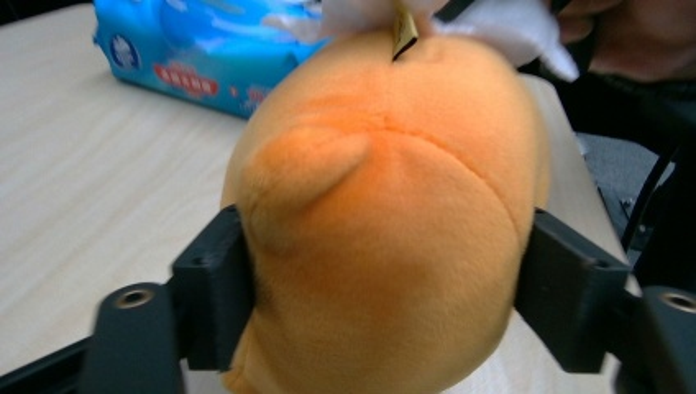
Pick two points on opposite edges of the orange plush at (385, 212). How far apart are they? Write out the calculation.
Actual size ≈ 6.2 cm
Edges: (240, 212), (532, 212)
Apparent size = 532 - 240 = 292 px
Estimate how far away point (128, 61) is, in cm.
28.5
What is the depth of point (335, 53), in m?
0.09
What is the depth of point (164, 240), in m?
0.19
